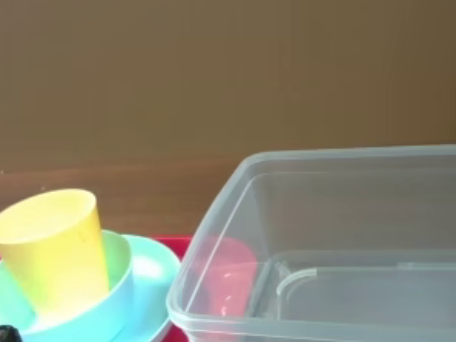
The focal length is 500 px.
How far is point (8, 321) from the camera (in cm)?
36.6
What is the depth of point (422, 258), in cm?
38.4
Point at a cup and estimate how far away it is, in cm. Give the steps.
Position in the image: (45, 232)
Endpoints: (12, 276), (100, 232)
Apparent span = sqrt((100 - 12)^2 + (276 - 232)^2) = 98 px
Physical span ≈ 6.5 cm
Depth = focal length * physical span / apparent span = 500 * 6.5 / 98 = 33.2 cm
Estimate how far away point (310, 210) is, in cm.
38.8
